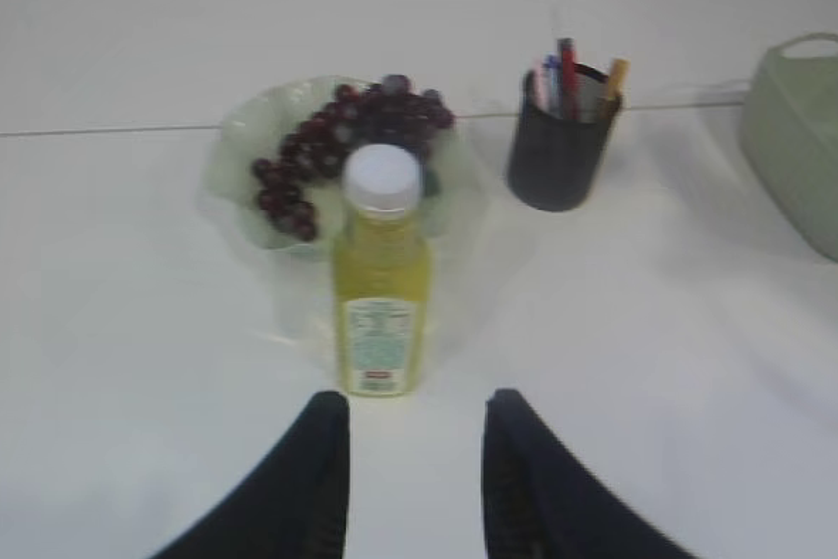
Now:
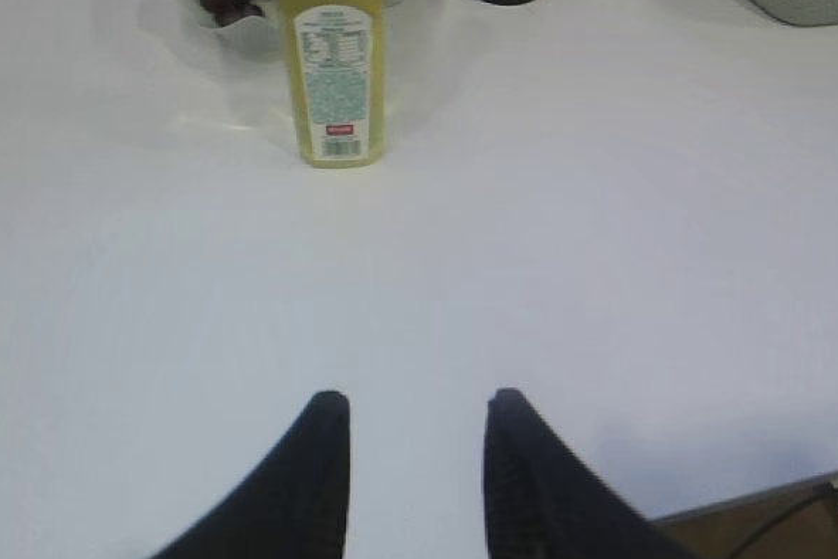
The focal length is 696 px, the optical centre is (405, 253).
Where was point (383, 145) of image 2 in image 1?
[418, 379]
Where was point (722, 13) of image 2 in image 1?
[765, 236]
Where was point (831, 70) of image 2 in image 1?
out of view
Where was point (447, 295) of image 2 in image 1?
out of view
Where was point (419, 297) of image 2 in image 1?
out of view
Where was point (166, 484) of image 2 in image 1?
out of view
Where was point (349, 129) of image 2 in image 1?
[386, 375]
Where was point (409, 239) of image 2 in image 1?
[434, 492]
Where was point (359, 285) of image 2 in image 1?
[382, 547]
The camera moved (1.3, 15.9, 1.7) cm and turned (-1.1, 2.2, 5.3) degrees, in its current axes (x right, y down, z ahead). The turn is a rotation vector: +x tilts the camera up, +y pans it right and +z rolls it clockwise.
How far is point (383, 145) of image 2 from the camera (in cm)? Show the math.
Same point in image 1: (418, 379)
Lens distortion: small
Corrected for the turn = (418, 379) rotated by (1.1, -2.2, -5.3) degrees = (402, 365)
Parallax in y = 365 - 145 = 220 px
Pixels from centre = 365 - 253 = 112 px
Depth = (focal length × move down - pixels from centre × move ahead) / parallax = (696 × 15.9 - 112 × 1.7) / 220 = (11066.4 - 190.4) / 220 = 10876 / 220 = 49.4 cm
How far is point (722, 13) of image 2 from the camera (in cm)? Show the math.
Same point in image 1: (765, 236)
Lens distortion: small
Corrected for the turn = (765, 236) rotated by (1.1, -2.2, -5.3) degrees = (729, 192)
Parallax in y = 192 - 13 = 179 px
Pixels from centre = 192 - 253 = -61 px
Depth = (focal length × move down - pixels from centre × move ahead) / parallax = (696 × 15.9 - (-61) × 1.7) / 179 = (11066.4 - (-103.7)) / 179 = 11170.1 / 179 = 62.4 cm
